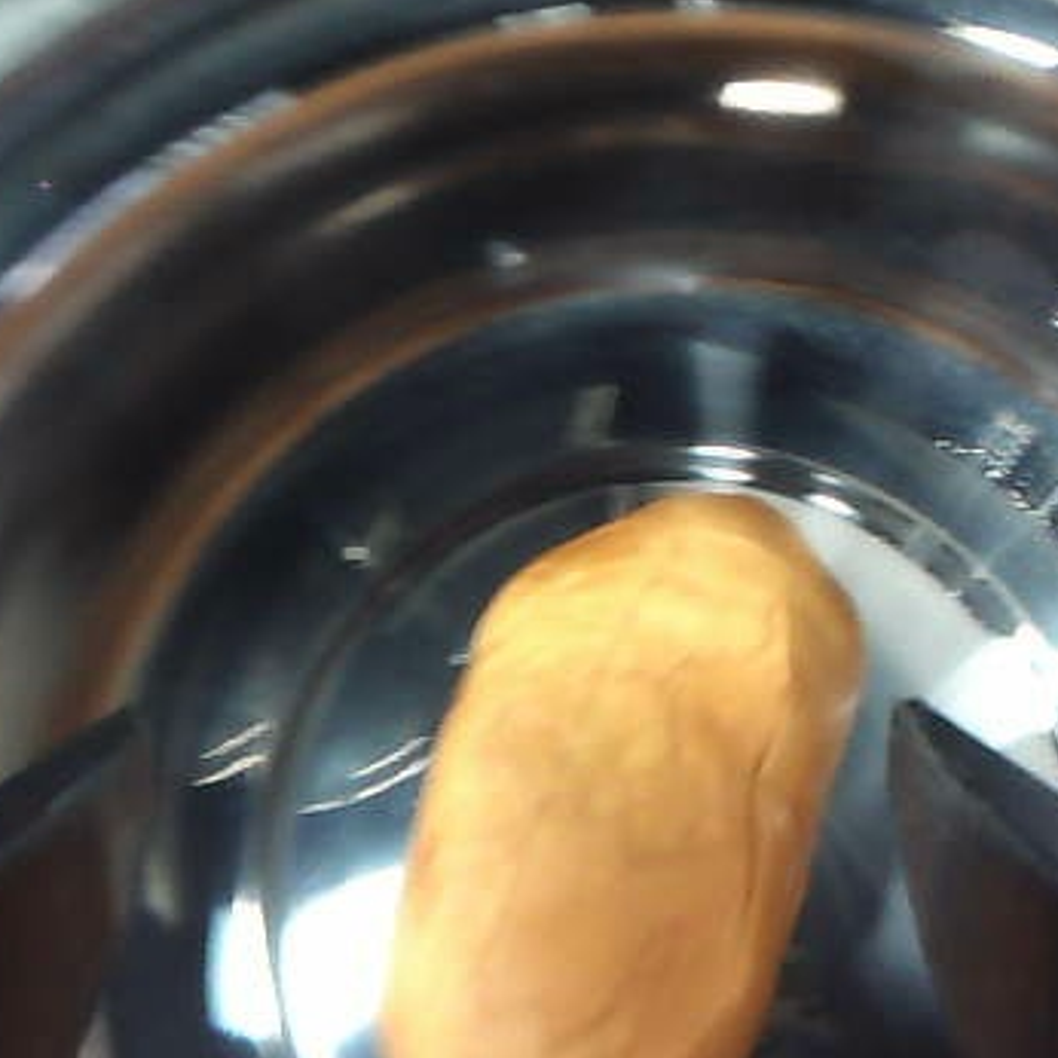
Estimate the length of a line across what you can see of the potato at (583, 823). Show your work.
True size ~ 4.6 cm
Endpoints: (427, 779), (806, 887)
Size in the image = sqrt((806 - 427)**2 + (887 - 779)**2) = 394 px
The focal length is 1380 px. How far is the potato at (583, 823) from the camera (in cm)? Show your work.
Distance from the camera = focal length * true size / size in the image = 1380 * 4.6 / 394 = 16.1 cm
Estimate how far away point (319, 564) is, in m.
0.232
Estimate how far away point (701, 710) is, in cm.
16.0
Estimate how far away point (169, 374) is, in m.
0.200
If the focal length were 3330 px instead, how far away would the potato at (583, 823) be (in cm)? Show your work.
Distance from the camera = focal length * true size / size in the image = 3330 * 4.6 / 394 = 38.9 cm
